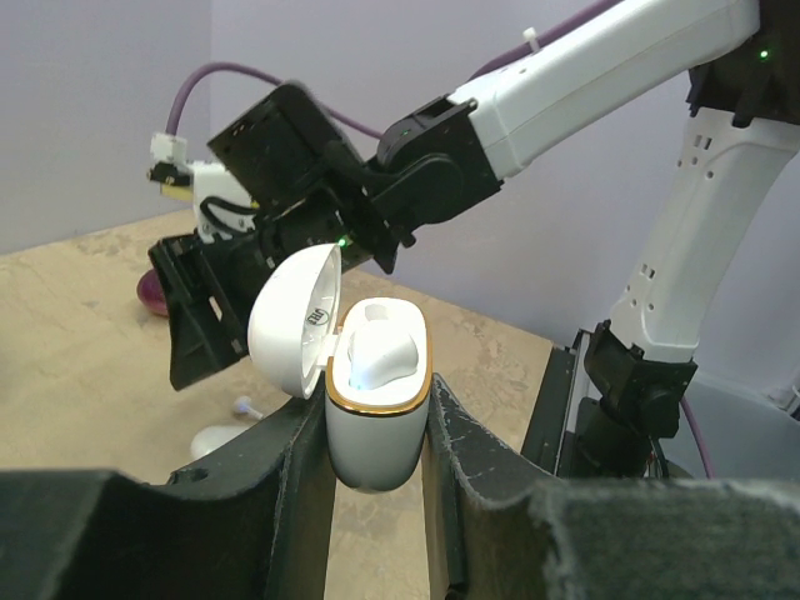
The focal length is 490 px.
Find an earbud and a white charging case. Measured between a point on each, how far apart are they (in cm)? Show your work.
Earbud: at (384, 355), depth ≈ 10.0 cm
White charging case: at (295, 338), depth ≈ 9.5 cm
Gap in the image plane ≈ 1.8 cm
Depth gap = 10.0 - 9.5 = 0.5 cm
Straight-line distance = √(gap in the image plane² + depth gap²) = √(1.8² + 0.5²) = 1.9 cm
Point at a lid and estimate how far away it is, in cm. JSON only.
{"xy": [295, 309], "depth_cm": 9.9}
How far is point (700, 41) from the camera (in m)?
0.29
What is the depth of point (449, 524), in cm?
6.1
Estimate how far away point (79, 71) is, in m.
0.65
